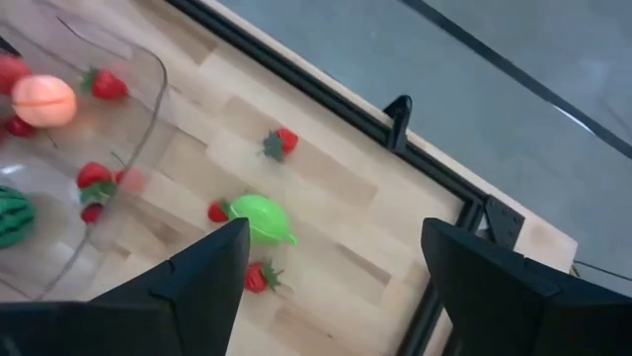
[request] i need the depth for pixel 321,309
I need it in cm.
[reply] 38.0
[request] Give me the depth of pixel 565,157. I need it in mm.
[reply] 1557
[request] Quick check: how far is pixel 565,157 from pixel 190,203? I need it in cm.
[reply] 181.5
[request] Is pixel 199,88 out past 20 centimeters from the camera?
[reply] Yes.
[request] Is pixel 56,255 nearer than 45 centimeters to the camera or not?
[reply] Yes.
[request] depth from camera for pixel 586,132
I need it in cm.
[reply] 161.9
